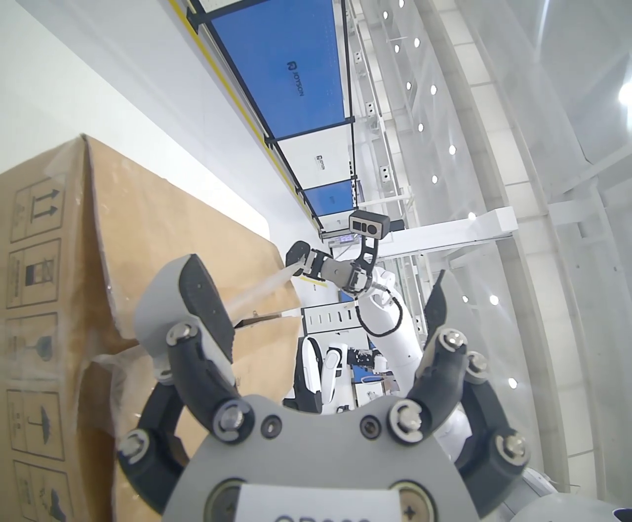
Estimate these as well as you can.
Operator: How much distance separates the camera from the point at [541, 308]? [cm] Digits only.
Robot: 459.8
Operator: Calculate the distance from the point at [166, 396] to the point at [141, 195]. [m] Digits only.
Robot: 0.139
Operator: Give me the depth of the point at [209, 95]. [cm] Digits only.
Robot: 183.8
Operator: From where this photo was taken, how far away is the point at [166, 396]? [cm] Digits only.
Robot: 7.7
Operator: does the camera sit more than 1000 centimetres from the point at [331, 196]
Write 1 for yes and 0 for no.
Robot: 0
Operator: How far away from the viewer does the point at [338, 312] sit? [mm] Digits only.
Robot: 3193
